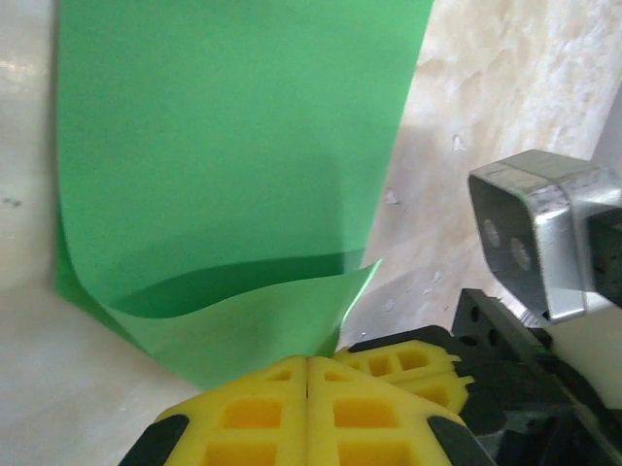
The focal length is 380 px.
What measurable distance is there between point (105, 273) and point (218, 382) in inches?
1.81

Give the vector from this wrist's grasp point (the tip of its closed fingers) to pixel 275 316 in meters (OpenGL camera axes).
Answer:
(-0.009, 0.011, -0.015)

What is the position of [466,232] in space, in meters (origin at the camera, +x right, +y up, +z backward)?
(0.092, 0.002, -0.217)

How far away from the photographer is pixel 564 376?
0.396 feet

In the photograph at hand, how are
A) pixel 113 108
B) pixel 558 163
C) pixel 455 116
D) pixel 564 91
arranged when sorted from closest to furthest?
pixel 113 108 → pixel 558 163 → pixel 455 116 → pixel 564 91

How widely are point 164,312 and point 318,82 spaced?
0.218 ft

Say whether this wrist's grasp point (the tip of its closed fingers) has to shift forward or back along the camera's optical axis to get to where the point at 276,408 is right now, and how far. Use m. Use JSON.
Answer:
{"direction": "back", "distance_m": 0.023}

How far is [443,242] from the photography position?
19.6cm

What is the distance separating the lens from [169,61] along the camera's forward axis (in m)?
0.068

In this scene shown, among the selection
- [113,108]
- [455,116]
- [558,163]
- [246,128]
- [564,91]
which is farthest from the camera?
[564,91]

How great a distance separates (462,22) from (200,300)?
13.3 cm

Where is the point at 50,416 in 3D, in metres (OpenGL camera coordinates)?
(-0.050, -0.035, -0.074)

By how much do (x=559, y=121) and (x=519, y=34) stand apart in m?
0.149

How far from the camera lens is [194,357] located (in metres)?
0.093

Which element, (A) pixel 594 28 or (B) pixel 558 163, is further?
(A) pixel 594 28

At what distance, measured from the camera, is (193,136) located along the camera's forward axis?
0.250ft

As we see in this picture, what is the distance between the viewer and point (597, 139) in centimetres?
46.8

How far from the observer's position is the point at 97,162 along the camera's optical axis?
0.065 meters

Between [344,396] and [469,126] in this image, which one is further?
[469,126]

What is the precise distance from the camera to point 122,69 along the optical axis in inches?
2.47

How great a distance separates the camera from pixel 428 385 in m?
0.117

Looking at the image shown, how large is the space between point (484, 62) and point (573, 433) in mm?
141

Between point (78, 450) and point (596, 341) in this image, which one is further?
point (596, 341)

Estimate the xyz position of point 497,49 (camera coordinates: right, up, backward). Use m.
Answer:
(0.085, 0.082, -0.167)

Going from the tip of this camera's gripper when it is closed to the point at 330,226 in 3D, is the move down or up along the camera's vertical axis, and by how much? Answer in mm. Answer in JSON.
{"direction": "up", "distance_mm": 37}

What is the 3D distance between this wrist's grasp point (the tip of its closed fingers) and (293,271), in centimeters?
3.1

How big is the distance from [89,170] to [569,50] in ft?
0.994
